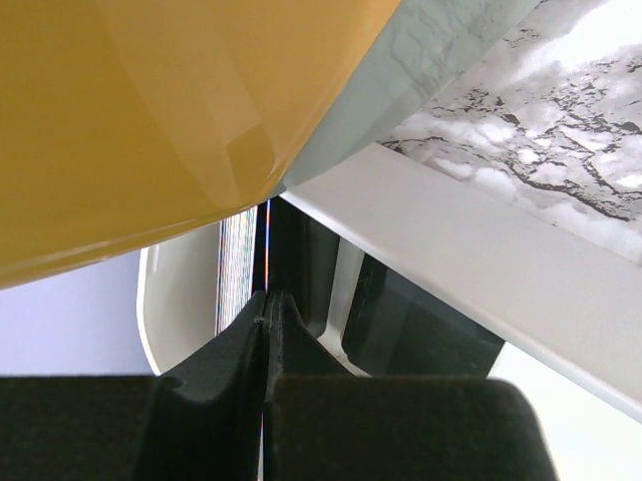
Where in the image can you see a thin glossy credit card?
(241,265)

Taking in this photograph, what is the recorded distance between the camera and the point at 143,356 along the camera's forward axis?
0.327 metres

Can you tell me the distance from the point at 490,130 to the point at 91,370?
0.296m

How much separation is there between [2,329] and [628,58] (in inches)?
12.67

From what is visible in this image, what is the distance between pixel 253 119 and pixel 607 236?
0.124m

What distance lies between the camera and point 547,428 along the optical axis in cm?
16.3

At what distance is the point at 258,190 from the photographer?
0.086 m

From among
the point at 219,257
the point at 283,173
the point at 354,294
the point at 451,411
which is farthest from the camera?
the point at 354,294

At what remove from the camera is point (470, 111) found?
153mm

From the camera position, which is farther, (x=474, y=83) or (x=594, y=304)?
(x=474, y=83)

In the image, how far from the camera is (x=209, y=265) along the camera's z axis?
166 millimetres

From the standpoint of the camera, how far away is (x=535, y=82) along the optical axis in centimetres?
14.0

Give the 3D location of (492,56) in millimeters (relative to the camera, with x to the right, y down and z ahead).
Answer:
(55, -60, 145)

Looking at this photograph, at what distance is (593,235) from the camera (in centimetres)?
14.2

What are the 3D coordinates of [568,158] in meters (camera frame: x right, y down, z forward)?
(0.077, -0.025, 0.141)

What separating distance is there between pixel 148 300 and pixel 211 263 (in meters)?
0.027

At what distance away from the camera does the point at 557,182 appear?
14.4 cm

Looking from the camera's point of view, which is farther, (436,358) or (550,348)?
(436,358)
